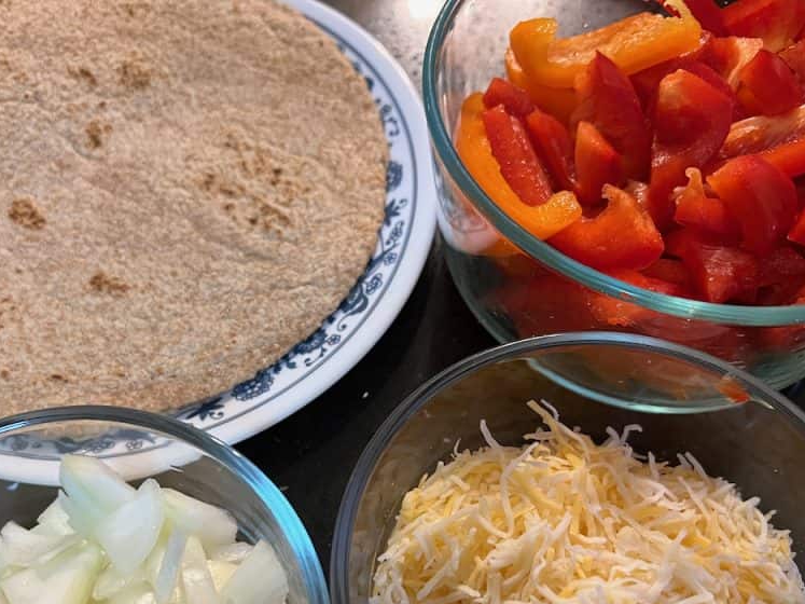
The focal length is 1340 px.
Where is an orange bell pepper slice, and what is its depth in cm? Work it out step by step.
Location: (608, 41)
Opposite edges: (515, 56), (701, 35)
Span in pixels = √((701 - 515)² + (56 - 35)²) = 187 px
True span ≈ 6.6 cm
Depth = focal length · true span / span in pixels = 1340 · 6.6 / 187 = 47.3 cm
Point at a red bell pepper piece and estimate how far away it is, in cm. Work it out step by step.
Location: (684, 133)
Opposite edges: (657, 218), (703, 80)
Span in pixels = √((703 - 657)² + (218 - 80)²) = 145 px
True span ≈ 4.9 cm
Depth = focal length · true span / span in pixels = 1340 · 4.9 / 145 = 45.3 cm
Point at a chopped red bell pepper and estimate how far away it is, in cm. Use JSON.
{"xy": [790, 122], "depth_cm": 46.2}
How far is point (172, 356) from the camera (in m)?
0.506
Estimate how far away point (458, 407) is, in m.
0.449
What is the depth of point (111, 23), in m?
0.592
